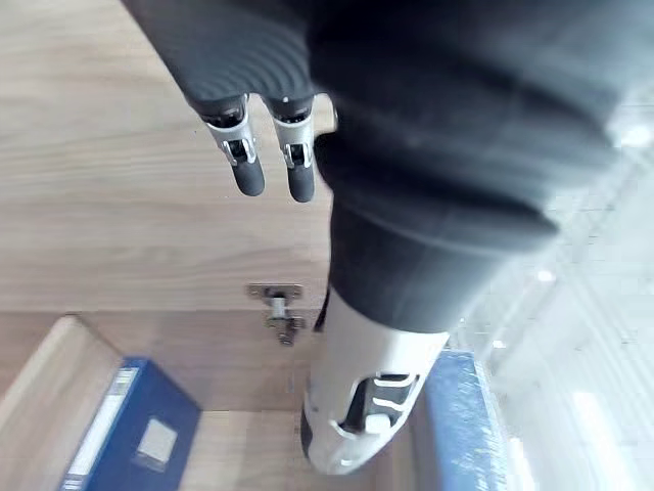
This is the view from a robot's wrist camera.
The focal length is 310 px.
Can you see whether the point at (304, 50) or the point at (126, 154) is farther from the camera?

the point at (126, 154)

What distance is there between the point at (538, 41) and the point at (126, 154)?

27.9 cm

What's the extra depth of the point at (220, 213) beyond the point at (231, 98)?

15.4 cm

how far the point at (284, 351) from the point at (304, 50)

37.1 cm

Camera distance of the point at (59, 91)?

21.6 cm

whats closer to the camera the point at (538, 41) or the point at (284, 351)

the point at (538, 41)

